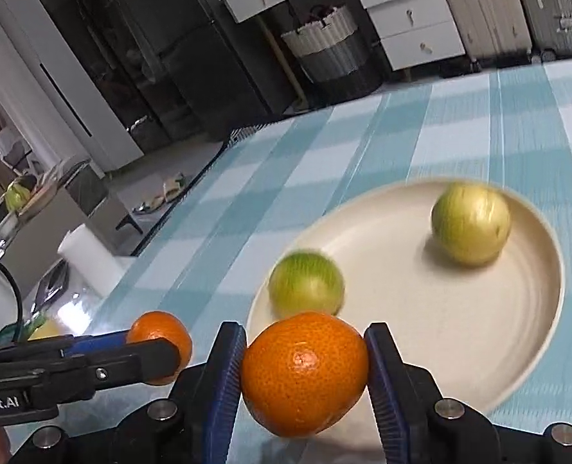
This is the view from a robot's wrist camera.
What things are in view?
Orange and greenish fruits, a plate, a checked tablecloth, a black gripper, white drawers

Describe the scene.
A black gripper is over a table with a blue and white checked cloth, with a round orange fruit between its fingers. Beyond it is a cream plate with two greenish-yellow fruits on it, and another orange object is at the left by the gripper. The cluttered background has white drawers and some dark objects.

Next: the cream plate at x=510, y=341 or the surface at x=427, y=27, which is closer to the camera? Use a full sentence.
Looking at the cream plate at x=510, y=341 and the surface at x=427, y=27, the camera sits closer to the cream plate at x=510, y=341.

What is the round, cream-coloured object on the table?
A plate

how far away is the cream plate at x=510, y=341 from the surface at x=285, y=423
No need to be exact. Use a full sentence.
The surface at x=285, y=423 and the cream plate at x=510, y=341 sit about 148mm from each other.

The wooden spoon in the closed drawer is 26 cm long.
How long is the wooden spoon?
The wooden spoon is 26 cm long.

